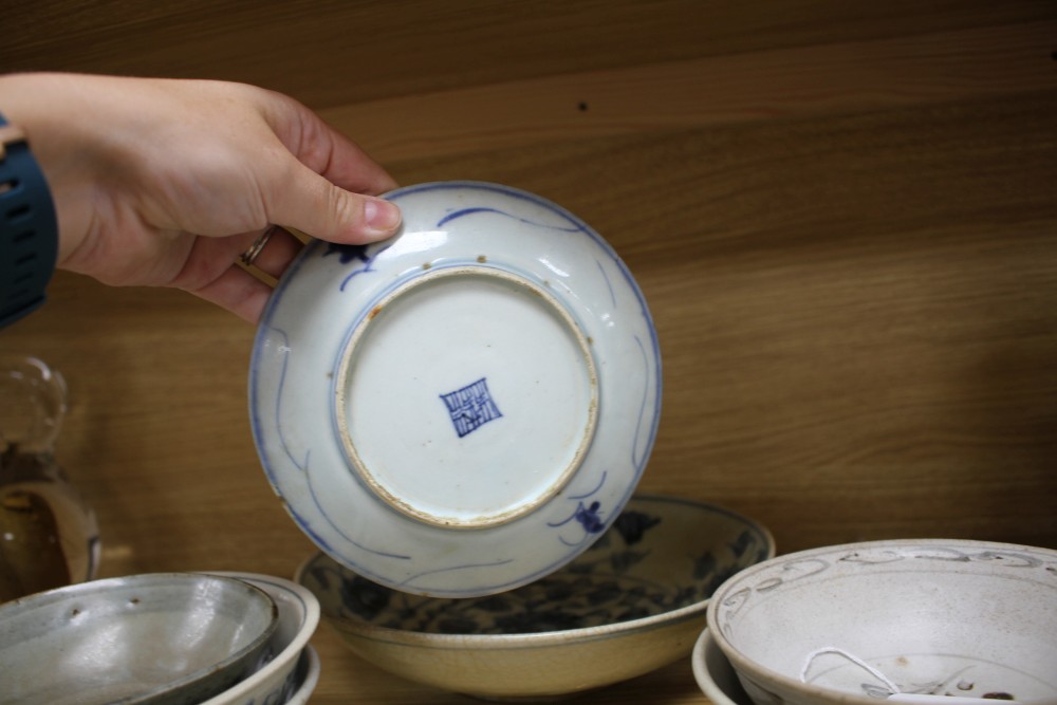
dist the point at [278, 462] to the blue and white porcelain dish seen at [459, 391]: 3 inches
the point at [117, 28] range from camera: 29 inches
distance between the point at [671, 163] and the point at [117, 28]: 12 inches
the blue and white porcelain dish seen at [459, 391] range from camera: 27 inches
distant one of the point at [278, 462], the point at [990, 475]: the point at [990, 475]
camera range to the point at [671, 163]: 33 inches
